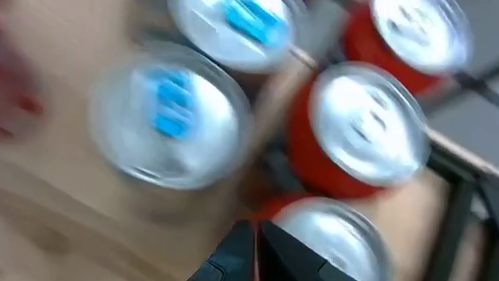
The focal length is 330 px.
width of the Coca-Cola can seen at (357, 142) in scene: 6.5 cm.
